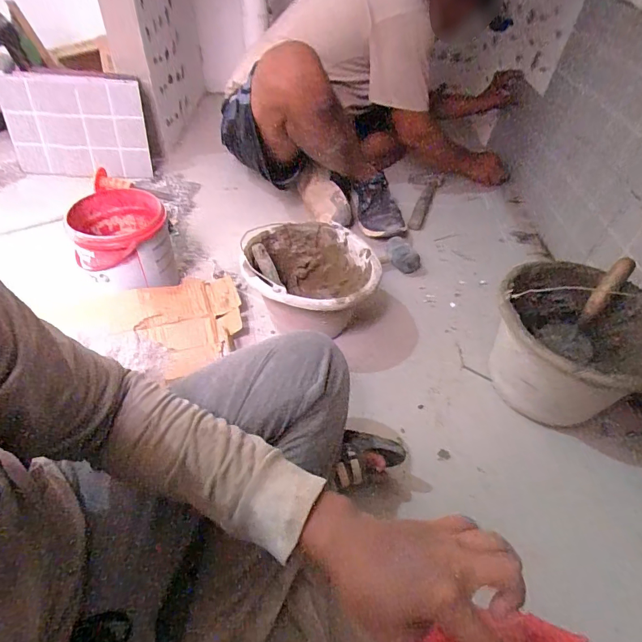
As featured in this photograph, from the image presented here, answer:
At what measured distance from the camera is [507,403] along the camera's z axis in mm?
790

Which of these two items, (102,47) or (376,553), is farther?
(102,47)

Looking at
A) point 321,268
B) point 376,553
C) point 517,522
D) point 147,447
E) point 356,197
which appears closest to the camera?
point 376,553

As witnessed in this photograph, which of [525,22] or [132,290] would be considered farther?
[525,22]

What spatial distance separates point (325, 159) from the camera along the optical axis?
3.433 ft

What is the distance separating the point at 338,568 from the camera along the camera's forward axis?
31.0 cm

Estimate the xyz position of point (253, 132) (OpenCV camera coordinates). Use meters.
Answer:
(-0.172, -0.480, 1.067)

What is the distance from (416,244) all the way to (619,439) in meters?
0.616

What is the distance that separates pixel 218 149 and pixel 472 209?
79.3 cm

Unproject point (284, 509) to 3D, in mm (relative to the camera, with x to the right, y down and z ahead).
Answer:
(-29, 151, 335)

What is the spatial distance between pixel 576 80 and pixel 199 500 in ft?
4.567

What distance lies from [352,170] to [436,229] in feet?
0.951

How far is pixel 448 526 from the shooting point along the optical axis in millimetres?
347

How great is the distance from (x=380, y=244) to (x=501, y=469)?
23.95 inches

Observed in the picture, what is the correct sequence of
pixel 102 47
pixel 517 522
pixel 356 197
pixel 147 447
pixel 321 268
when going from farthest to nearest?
pixel 102 47, pixel 356 197, pixel 321 268, pixel 517 522, pixel 147 447

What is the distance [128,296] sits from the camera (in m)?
0.819

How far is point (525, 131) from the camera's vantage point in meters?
1.324

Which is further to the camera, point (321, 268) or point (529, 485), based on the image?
point (321, 268)

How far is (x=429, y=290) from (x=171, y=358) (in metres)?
0.592

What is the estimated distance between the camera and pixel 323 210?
1.117 m

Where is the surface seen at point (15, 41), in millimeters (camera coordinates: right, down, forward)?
(-885, -810, 1216)

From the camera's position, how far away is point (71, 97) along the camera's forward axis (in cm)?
109.6

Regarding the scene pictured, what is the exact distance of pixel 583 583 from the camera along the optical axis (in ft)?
1.894
